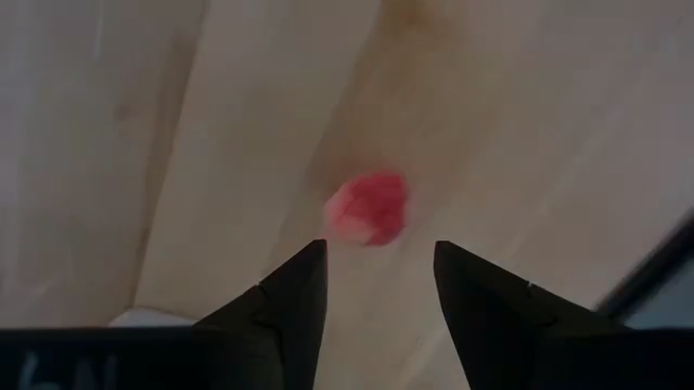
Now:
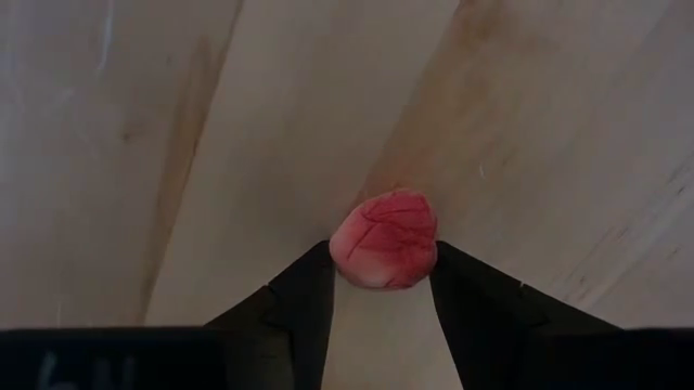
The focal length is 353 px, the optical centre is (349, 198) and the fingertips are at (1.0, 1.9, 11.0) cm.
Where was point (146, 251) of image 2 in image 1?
[140, 206]
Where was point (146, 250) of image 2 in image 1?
[140, 205]
